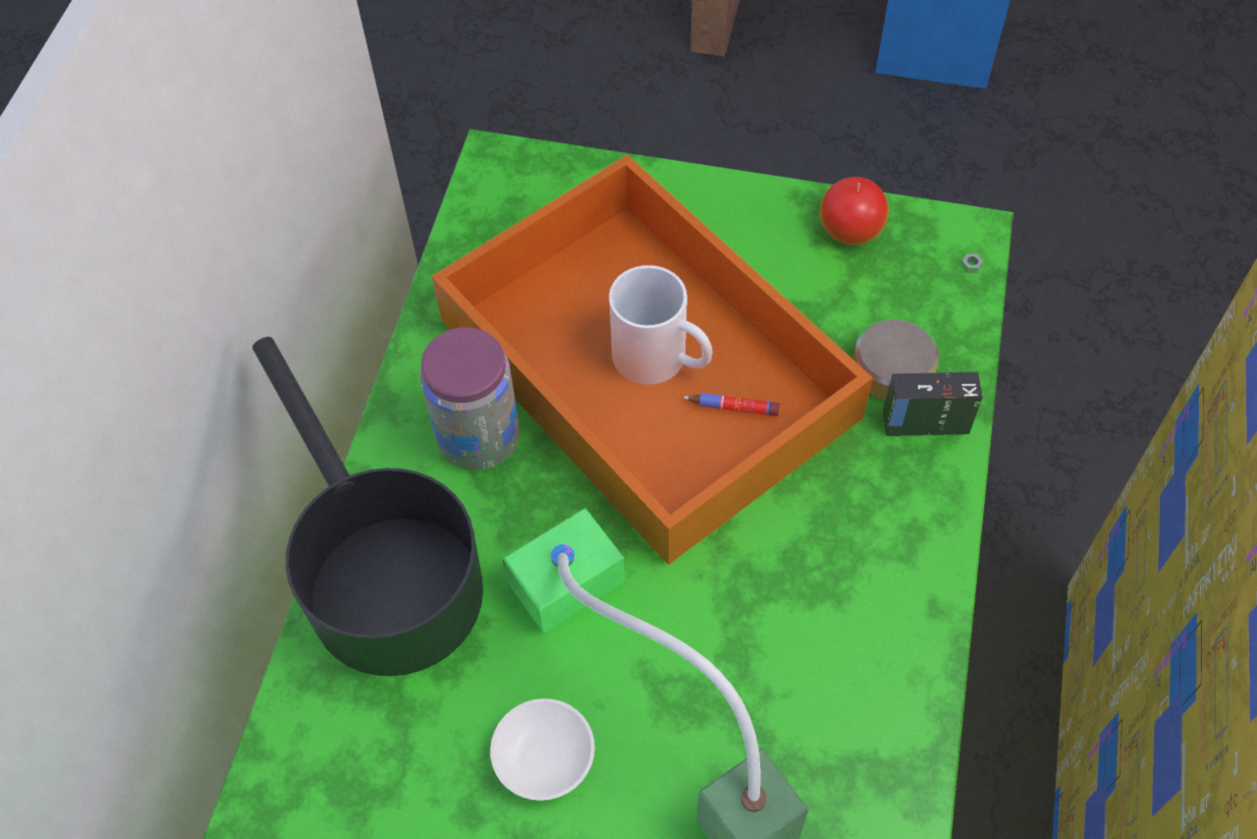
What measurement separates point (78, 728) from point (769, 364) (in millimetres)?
746

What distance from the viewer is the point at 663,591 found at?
1.340 m

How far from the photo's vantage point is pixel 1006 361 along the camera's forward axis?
2.528m

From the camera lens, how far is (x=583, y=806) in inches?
48.54

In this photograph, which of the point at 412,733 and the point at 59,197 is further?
the point at 412,733

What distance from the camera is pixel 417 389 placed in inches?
57.73

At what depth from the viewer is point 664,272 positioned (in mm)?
1414

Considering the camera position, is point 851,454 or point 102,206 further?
point 851,454

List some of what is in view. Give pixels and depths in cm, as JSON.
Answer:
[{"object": "can", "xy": [895, 352], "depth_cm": 143.8}, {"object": "jar", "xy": [469, 398], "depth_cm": 130.2}]

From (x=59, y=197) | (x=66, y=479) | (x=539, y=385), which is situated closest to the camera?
(x=59, y=197)

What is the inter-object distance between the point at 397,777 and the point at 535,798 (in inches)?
5.14

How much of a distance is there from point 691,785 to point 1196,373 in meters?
0.898

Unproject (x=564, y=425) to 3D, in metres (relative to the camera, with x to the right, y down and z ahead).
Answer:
(-0.063, 0.006, 1.372)

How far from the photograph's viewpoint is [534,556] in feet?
4.267

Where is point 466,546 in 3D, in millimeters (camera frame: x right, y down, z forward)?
(-156, 123, 1357)

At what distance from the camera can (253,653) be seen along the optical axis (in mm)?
1581

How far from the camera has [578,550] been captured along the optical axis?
1303 millimetres

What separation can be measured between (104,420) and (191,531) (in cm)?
22.9
